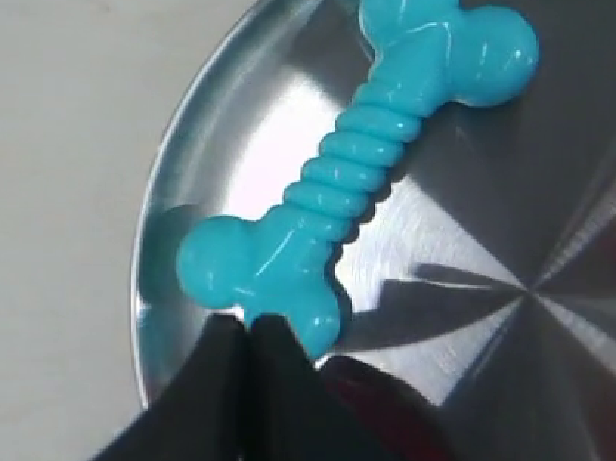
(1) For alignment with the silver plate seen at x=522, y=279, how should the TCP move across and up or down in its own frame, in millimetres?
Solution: Right: 91 mm and down: 34 mm.
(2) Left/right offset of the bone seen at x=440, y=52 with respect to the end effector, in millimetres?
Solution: Right: 63 mm.
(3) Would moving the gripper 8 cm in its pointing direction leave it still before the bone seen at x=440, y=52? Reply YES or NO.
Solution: YES.
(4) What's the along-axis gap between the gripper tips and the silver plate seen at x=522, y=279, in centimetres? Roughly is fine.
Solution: 10 cm.
